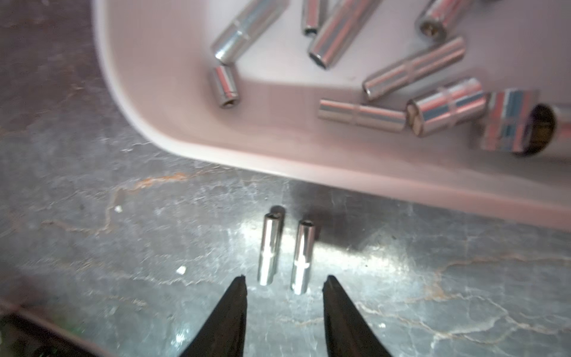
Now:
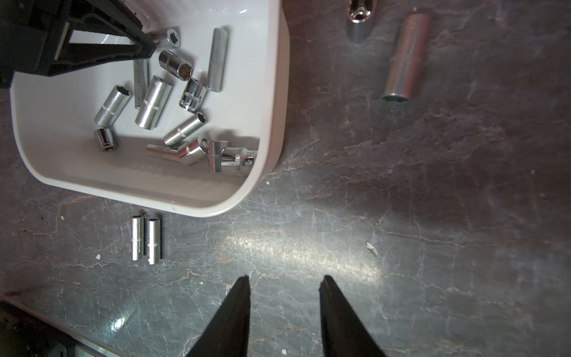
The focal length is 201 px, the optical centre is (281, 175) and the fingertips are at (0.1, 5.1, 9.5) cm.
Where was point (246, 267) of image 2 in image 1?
[484, 311]
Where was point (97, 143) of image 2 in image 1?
[210, 91]
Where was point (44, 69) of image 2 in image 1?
out of view
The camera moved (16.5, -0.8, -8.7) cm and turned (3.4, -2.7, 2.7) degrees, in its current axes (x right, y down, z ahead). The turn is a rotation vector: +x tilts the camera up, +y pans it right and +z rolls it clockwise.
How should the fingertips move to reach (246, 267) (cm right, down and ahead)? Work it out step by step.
Same point in image 1: (484, 311)
Lens distortion: small
With the camera's turn undone = (484, 311) rotated by (-3.4, 2.7, -2.7) degrees = (521, 326)
Disparity in x = 521 − 246 = 275 px
Pixels from centre = 521 − 281 = 240 px
Depth = (focal length × move right − pixels from centre × move ahead) / disparity = (201 × 16.5 − 240 × (-8.7)) / 275 = (3316.5 − (-2088)) / 275 = 5404.5 / 275 = 19.7 cm
Right of the camera ≈ -3.5 cm
Down from the camera ≈ 8.4 cm
From the fingertips = (right, down, depth) − fingertips = (-3.5, 8.4, 19.7) − (0.1, 5.1, 9.5) = (-3.6, 3.3, 10.2) cm
Between the fingers? no
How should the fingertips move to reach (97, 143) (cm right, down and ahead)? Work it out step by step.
Same point in image 1: (210, 91)
Lens distortion: small
With the camera's turn undone = (210, 91) rotated by (-3.4, 2.7, -2.7) degrees = (218, 109)
Disparity in x = 218 − 97 = 121 px
Pixels from centre = 218 − 281 = -63 px
Depth = (focal length × move right − pixels from centre × move ahead) / disparity = (201 × 16.5 − (-63) × (-8.7)) / 121 = (3316.5 − 548.1) / 121 = 2768.4 / 121 = 22.9 cm
Right of the camera ≈ -21.1 cm
Down from the camera ≈ -3.5 cm
From the fingertips = (right, down, depth) − fingertips = (-21.1, -3.5, 22.9) − (0.1, 5.1, 9.5) = (-21.2, -8.6, 13.4) cm
Between the fingers? no
